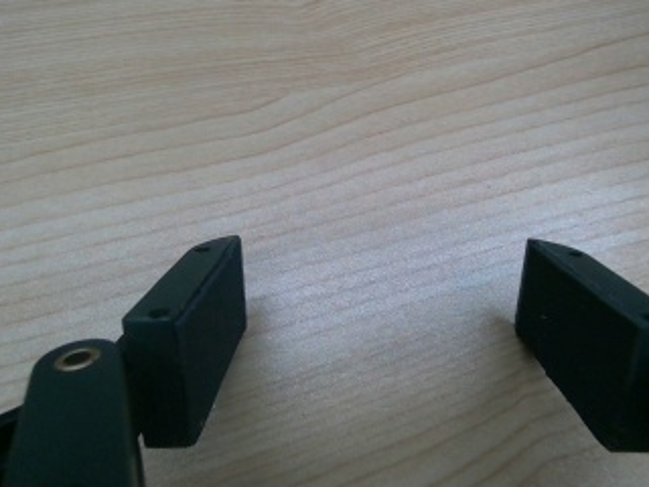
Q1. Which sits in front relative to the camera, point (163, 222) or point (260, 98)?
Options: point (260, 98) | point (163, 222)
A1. point (163, 222)

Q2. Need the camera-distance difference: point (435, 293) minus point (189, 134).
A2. -2.6 cm

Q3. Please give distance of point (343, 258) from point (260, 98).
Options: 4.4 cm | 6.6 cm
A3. 6.6 cm

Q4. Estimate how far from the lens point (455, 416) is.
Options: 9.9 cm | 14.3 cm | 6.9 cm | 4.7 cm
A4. 9.9 cm

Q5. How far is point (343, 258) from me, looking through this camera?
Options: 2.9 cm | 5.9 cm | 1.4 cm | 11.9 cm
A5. 11.9 cm

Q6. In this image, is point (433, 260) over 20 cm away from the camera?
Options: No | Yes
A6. No

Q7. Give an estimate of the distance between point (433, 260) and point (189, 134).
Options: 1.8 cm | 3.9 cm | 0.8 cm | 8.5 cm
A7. 8.5 cm

